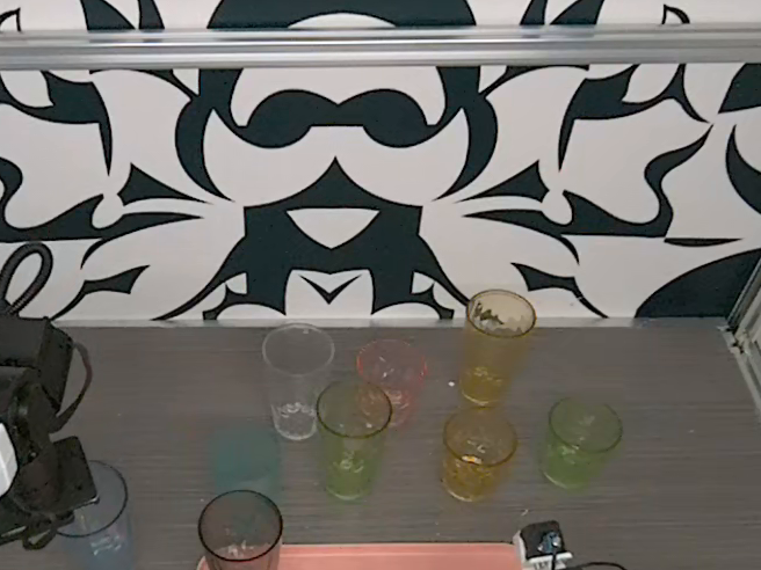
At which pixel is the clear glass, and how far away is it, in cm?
(297, 374), 104.5 cm
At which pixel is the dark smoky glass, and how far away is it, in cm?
(241, 533), 87.6 cm
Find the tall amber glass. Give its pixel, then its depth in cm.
(498, 328), 113.6 cm
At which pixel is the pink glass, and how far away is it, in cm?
(399, 382), 116.0 cm
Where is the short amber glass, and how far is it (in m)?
(472, 437), 1.012 m
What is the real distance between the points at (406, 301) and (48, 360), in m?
0.69
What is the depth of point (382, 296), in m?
1.26
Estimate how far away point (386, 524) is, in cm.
104.6
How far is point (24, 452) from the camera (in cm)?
61.1
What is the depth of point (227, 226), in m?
1.17
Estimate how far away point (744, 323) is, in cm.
126.8
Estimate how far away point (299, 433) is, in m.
1.10
